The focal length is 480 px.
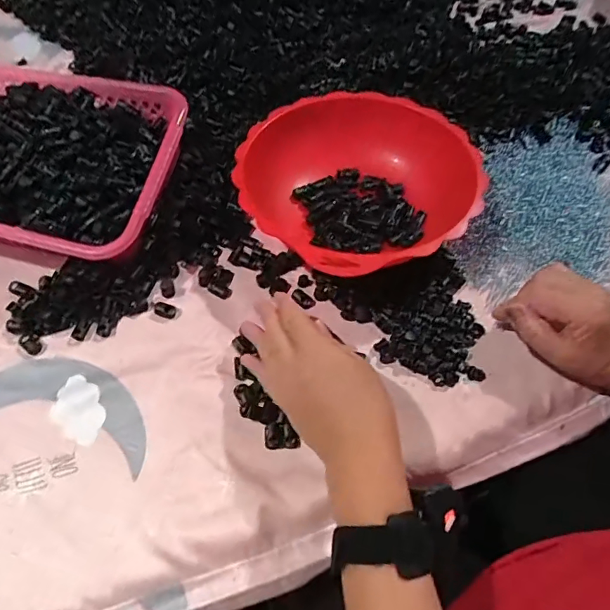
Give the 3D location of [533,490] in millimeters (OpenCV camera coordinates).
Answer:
(242, 196, 504)

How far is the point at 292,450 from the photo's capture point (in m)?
0.409

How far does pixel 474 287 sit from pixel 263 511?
30.0cm

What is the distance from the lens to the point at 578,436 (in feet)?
1.402

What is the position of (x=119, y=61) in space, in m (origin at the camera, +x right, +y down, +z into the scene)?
(-0.249, -0.326, 0.639)

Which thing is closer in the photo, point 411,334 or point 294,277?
point 411,334

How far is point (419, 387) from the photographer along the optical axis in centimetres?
43.6

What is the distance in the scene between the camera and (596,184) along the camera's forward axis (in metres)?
0.576

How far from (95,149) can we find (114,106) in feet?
0.252

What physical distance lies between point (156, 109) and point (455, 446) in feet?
1.525

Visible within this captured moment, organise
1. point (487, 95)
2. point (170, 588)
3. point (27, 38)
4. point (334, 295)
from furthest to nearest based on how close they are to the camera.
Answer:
point (27, 38)
point (487, 95)
point (334, 295)
point (170, 588)

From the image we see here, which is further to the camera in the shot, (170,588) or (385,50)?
(385,50)

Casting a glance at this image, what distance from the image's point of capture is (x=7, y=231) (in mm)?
439

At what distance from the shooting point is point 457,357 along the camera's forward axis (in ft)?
1.469

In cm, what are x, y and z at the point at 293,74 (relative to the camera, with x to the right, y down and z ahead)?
(-1.6, -32.5, 67.1)

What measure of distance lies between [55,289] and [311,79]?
1.467ft

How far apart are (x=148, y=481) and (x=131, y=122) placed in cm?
36.2

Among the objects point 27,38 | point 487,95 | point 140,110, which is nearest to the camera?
point 140,110

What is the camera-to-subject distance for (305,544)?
1.246 ft

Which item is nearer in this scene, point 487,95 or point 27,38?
point 487,95

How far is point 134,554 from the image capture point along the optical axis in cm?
36.5

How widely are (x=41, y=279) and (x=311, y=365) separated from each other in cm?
29.9

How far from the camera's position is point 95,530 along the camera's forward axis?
1.219ft
